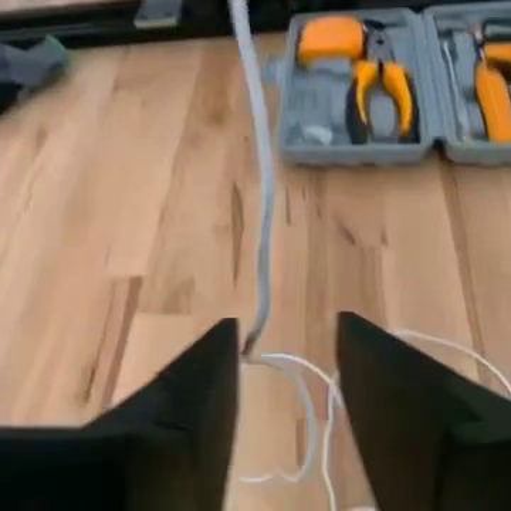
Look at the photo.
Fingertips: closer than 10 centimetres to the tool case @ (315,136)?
no
